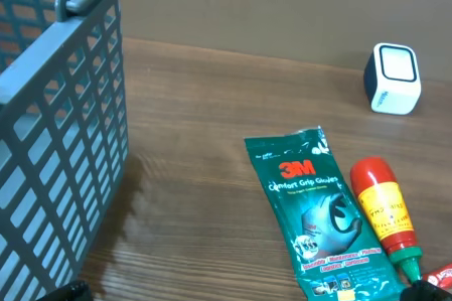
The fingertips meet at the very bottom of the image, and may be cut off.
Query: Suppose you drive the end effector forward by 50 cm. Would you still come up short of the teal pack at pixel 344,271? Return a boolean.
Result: False
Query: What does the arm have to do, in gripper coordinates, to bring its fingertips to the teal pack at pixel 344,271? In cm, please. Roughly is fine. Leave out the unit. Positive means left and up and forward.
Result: (-11, -20, 24)
